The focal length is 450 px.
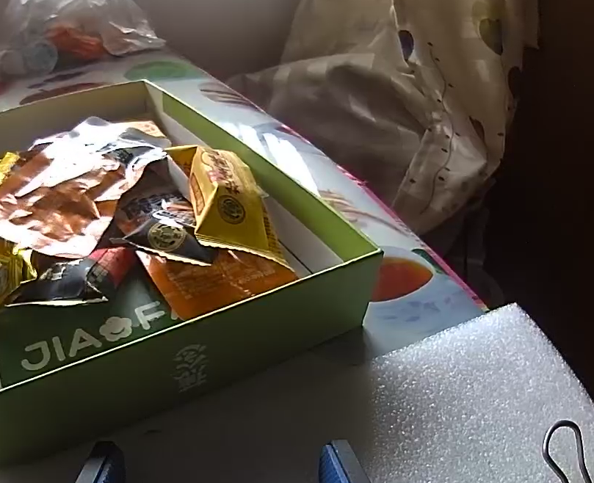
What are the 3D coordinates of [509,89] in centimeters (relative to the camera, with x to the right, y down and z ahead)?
(30.5, -22.6, 57.2)

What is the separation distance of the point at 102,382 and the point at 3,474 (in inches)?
1.80

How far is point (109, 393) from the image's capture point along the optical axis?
11.0 centimetres

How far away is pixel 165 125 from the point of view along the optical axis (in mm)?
292

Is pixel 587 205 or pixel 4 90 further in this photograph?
pixel 587 205

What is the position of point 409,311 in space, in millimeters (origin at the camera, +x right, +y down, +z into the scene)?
(47, 28, 183)

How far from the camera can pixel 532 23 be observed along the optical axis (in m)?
0.594

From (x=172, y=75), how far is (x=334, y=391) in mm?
395

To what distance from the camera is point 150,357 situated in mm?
113

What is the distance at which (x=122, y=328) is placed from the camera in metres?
0.155

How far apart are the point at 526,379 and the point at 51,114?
1.041ft

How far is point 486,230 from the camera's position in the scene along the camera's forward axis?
81.0 centimetres

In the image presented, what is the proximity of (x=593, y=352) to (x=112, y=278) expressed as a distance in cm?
83.5

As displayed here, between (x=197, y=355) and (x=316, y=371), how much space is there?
46 mm

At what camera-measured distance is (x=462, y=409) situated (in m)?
0.139

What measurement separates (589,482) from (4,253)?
0.228 meters

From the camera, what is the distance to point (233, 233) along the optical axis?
159mm

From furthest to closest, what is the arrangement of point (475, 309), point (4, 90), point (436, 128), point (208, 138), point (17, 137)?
1. point (436, 128)
2. point (4, 90)
3. point (17, 137)
4. point (208, 138)
5. point (475, 309)

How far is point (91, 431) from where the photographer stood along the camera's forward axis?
114 mm

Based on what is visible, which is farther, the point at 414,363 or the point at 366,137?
the point at 366,137

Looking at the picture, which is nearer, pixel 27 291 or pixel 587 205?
pixel 27 291

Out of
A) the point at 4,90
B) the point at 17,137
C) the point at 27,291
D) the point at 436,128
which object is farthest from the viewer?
the point at 436,128

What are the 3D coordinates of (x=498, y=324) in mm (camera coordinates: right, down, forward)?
(85, 30, 173)
